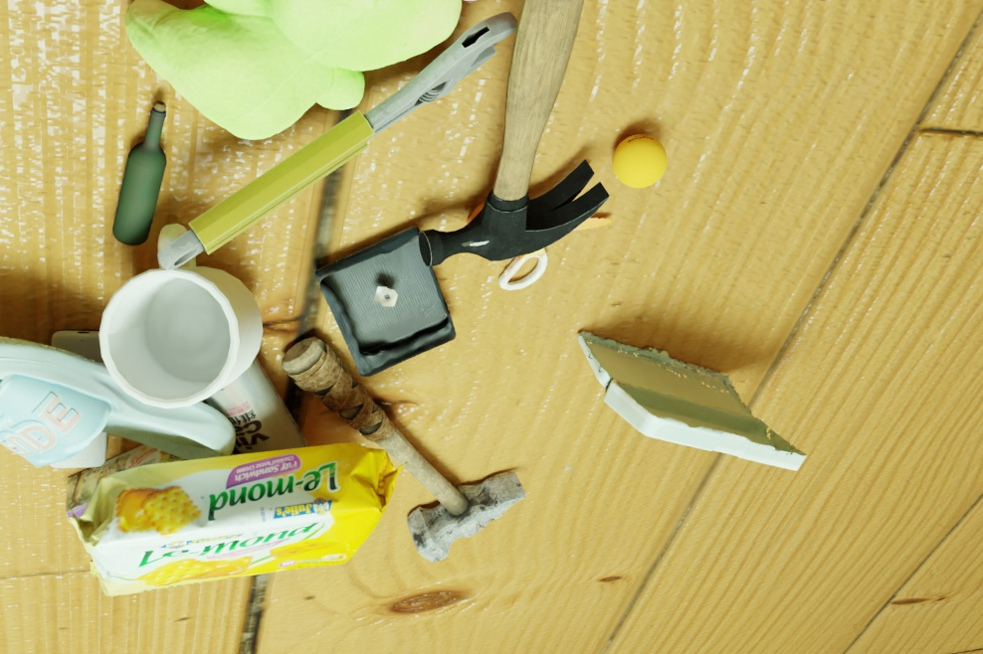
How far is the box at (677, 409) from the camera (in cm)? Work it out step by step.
Edge pixels: (578, 334), (803, 462)
Physical size ≈ 23.3 cm
Size in pixels = √((803 - 578)² + (462 - 334)²) = 259 px
Focal length ≈ 910 px
Distance from the camera = focal length × physical size / size in pixels = 910 × 23.3 / 259 = 81.9 cm
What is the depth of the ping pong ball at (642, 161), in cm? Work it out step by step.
Edge pixels: (611, 160), (667, 160)
Physical size ≈ 4.2 cm
Size in pixels = 667 - 611 = 56 px
Distance from the camera = focal length × physical size / size in pixels = 910 × 4.2 / 56 = 68.2 cm
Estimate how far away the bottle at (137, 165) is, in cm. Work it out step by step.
Edge pixels: (160, 101), (127, 245)
Physical size ≈ 9.8 cm
Size in pixels = √((160 - 127)² + (245 - 101)²) = 148 px
Distance from the camera = focal length × physical size / size in pixels = 910 × 9.8 / 148 = 60.3 cm
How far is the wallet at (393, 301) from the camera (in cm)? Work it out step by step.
Edge pixels: (366, 247), (414, 356)
Physical size ≈ 9.5 cm
Size in pixels = √((414 - 366)² + (356 - 247)²) = 119 px
Distance from the camera = focal length × physical size / size in pixels = 910 × 9.5 / 119 = 72.6 cm
